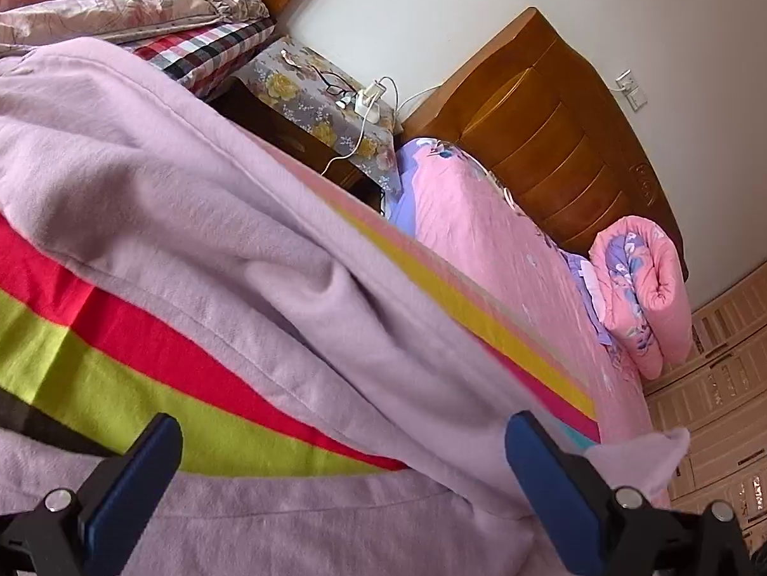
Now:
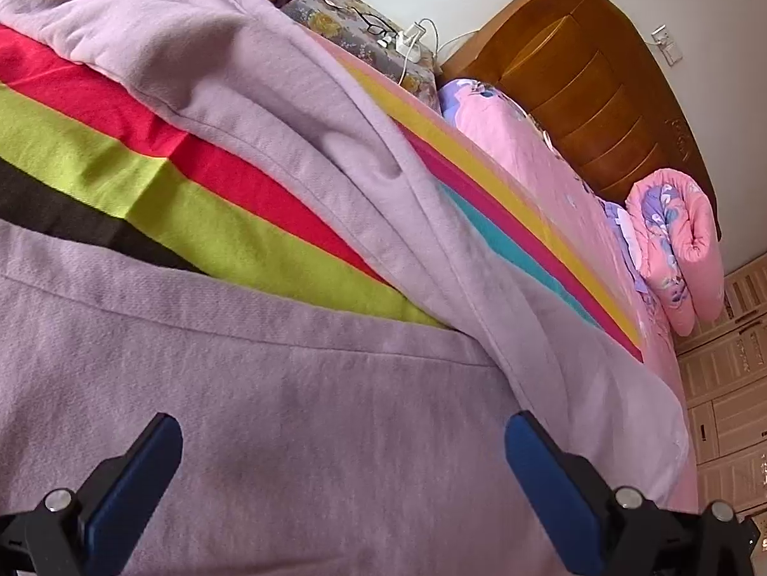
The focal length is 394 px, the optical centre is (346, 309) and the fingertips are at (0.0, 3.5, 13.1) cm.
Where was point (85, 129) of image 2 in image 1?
out of view
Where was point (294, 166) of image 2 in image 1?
[201, 313]
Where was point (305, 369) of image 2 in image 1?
[202, 536]
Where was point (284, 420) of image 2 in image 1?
out of view
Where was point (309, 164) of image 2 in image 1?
[215, 310]
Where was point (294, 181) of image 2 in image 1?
[201, 329]
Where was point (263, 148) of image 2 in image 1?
[168, 298]
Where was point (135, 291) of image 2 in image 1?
[47, 478]
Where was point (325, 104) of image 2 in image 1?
[239, 234]
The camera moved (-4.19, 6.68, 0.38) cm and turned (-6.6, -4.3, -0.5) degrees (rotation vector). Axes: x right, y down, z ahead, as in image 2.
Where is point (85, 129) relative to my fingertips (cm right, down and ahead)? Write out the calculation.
Same point in image 1: out of view, so can't triangulate
Depth by eye ≈ 14.8 cm
Right of the camera ≈ -12.9 cm
Down from the camera ≈ -8.9 cm
From the fingertips = (right, down, depth) − fingertips = (-12.9, -8.9, 14.8) − (0.0, 3.5, 13.1) = (-12.9, -12.4, 1.7) cm
Would the fingertips close on that exact spot? no
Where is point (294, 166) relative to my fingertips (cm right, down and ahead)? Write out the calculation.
Same point in image 1: (201, 313)
Lens distortion: too large to triangulate
Depth by eye ≈ 20.6 cm
Right of the camera ≈ -2.8 cm
Down from the camera ≈ -7.9 cm
From the fingertips = (right, down, depth) − fingertips = (-2.8, -7.9, 20.6) − (0.0, 3.5, 13.1) = (-2.8, -11.4, 7.5) cm
Would the fingertips close on that exact spot? no
